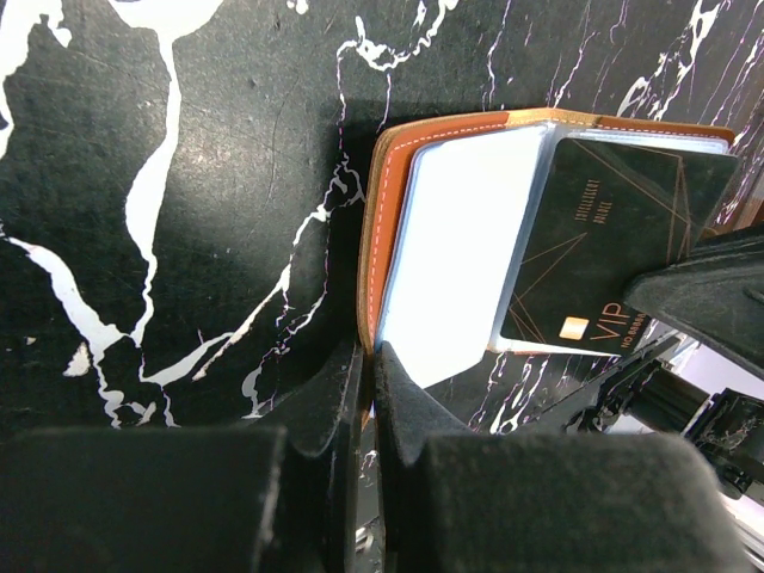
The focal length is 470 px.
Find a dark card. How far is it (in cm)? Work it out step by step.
Position in the image: (624, 209)
Opposite edges: (533, 221), (670, 263)
Apparent span = sqrt((670 - 533)^2 + (263 - 221)^2) = 143 px
True span ≈ 5.1 cm
Depth = focal length * true span / apparent span = 470 * 5.1 / 143 = 16.8 cm
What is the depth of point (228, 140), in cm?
9.2
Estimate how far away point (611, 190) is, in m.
0.154
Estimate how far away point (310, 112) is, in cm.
10.1
